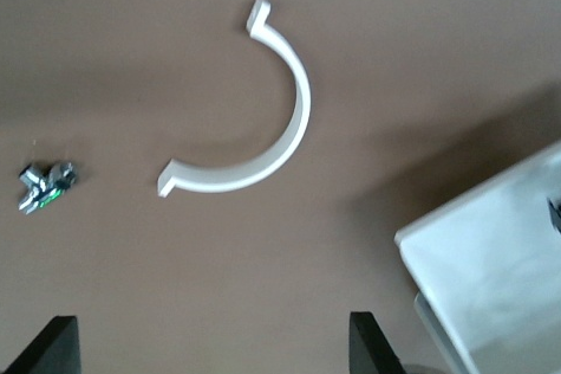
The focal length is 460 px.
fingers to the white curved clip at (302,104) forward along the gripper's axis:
24.5 cm
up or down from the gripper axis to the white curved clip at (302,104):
up
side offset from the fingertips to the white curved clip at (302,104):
6.0 cm to the right
